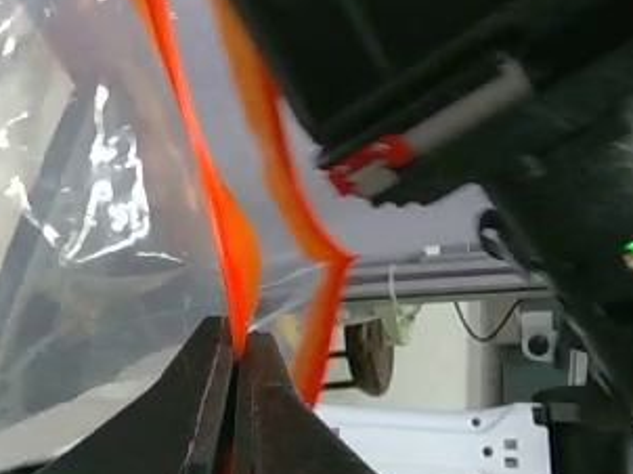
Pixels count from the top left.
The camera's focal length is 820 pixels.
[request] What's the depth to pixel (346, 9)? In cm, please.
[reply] 19.1
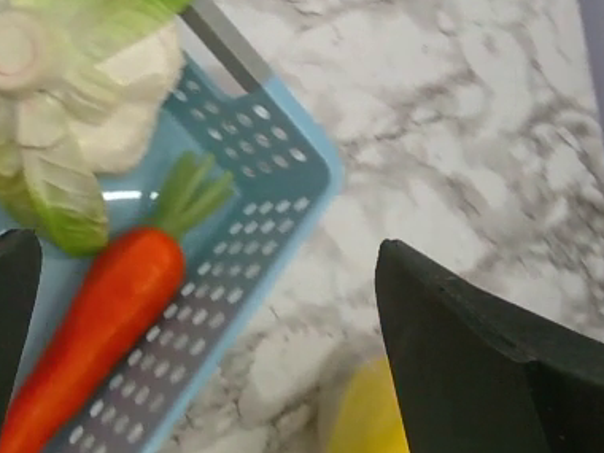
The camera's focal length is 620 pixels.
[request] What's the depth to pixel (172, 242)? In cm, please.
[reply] 31.0
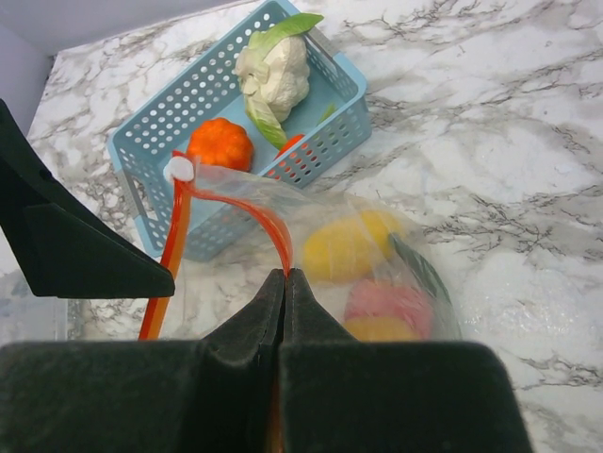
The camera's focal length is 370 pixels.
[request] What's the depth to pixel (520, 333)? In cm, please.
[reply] 32.7
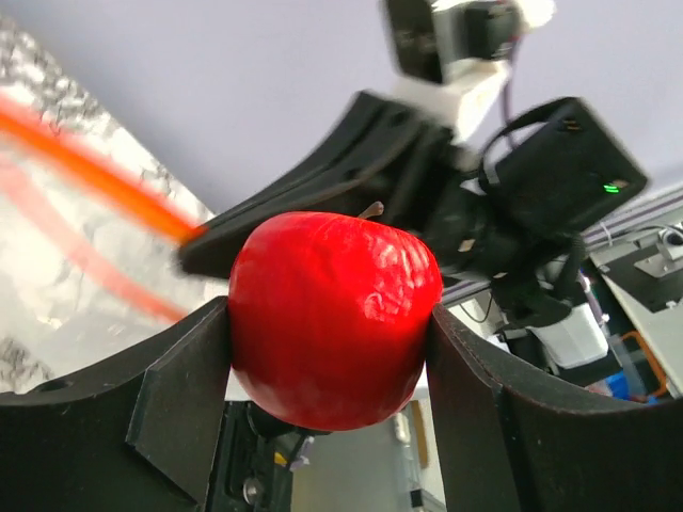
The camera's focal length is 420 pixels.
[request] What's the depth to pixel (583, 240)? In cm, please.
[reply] 26.2
